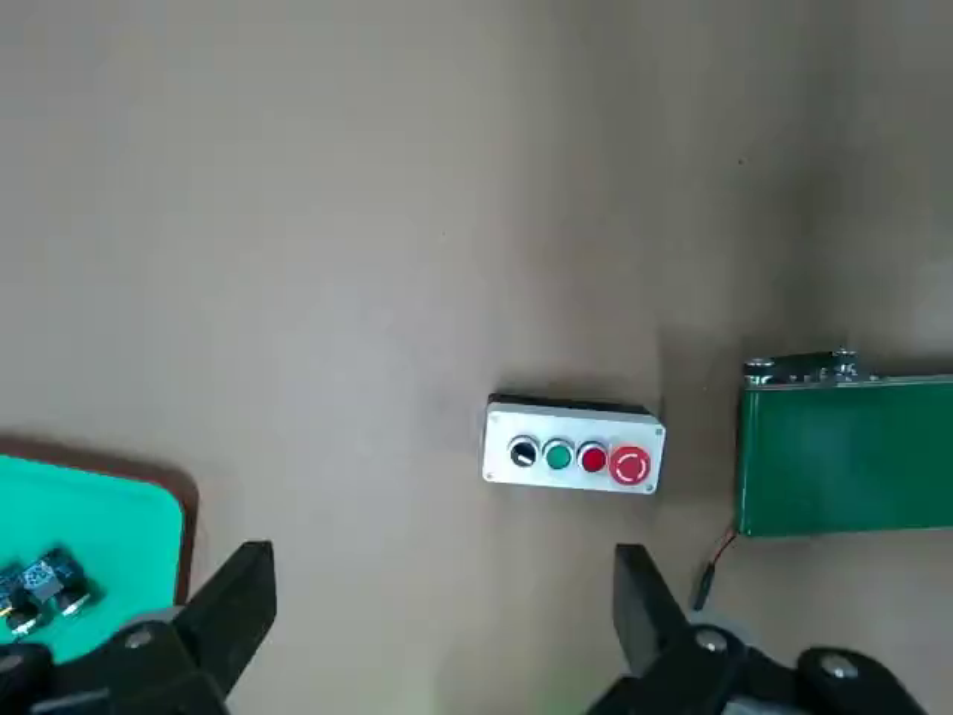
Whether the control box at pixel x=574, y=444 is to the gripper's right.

Yes.

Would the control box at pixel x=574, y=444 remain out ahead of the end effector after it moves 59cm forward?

No.

